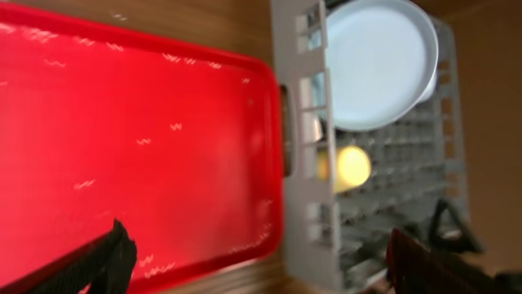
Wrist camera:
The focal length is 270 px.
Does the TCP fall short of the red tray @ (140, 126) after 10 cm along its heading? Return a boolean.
True
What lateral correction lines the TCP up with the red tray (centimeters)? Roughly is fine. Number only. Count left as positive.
+14
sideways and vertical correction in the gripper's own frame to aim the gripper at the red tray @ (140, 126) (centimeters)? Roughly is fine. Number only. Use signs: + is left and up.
+14, -4
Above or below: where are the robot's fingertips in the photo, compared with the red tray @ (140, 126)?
Below
